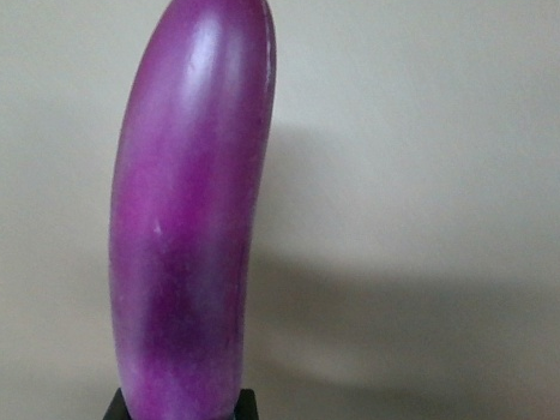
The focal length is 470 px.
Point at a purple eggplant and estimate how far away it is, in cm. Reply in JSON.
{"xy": [198, 117], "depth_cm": 9.8}
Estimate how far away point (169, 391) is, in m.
0.121
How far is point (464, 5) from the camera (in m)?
0.198
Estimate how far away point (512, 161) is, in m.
0.201
